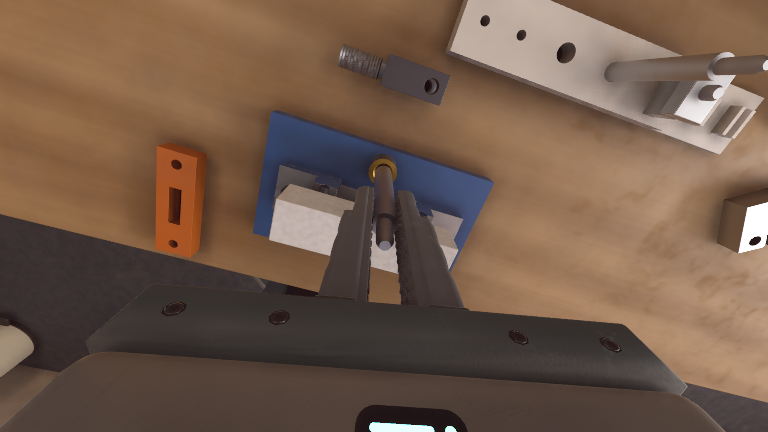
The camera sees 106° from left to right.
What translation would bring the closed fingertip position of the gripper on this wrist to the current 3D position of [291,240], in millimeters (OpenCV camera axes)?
(-79, 29, 44)

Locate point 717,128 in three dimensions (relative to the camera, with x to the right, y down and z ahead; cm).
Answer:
(34.3, -9.0, 30.3)

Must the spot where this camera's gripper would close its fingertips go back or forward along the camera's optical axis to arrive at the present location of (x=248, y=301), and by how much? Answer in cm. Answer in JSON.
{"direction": "back", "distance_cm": 13.5}

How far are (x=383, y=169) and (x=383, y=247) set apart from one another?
125 millimetres

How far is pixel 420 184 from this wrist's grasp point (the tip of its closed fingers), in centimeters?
11.8

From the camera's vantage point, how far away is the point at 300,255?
1.238 ft

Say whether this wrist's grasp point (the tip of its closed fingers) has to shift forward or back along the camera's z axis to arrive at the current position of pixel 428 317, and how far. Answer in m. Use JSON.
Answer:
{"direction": "back", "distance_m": 0.133}

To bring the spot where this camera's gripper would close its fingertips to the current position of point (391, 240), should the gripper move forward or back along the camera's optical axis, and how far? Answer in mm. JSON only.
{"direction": "back", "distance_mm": 52}

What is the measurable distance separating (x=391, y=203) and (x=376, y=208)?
1.3cm

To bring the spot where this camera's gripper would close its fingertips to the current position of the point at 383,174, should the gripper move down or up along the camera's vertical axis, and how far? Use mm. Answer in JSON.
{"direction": "up", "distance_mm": 27}

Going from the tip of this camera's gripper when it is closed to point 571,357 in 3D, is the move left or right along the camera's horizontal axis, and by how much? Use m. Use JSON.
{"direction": "right", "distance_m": 0.044}

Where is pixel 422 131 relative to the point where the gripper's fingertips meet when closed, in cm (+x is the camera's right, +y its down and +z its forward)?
(4.1, -8.2, 10.6)

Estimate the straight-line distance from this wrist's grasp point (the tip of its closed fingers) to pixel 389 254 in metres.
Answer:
0.07

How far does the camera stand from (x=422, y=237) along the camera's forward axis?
0.460 feet

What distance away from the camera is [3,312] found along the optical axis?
57.50 inches

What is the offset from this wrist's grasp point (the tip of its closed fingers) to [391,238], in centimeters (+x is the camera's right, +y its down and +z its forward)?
(0.4, 2.0, -5.1)

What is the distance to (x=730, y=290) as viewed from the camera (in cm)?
40.4

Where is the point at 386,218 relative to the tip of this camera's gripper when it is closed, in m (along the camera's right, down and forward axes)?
(0.002, 0.010, -0.033)

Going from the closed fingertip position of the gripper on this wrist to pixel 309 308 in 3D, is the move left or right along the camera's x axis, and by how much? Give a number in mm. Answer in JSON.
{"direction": "left", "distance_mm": 19}
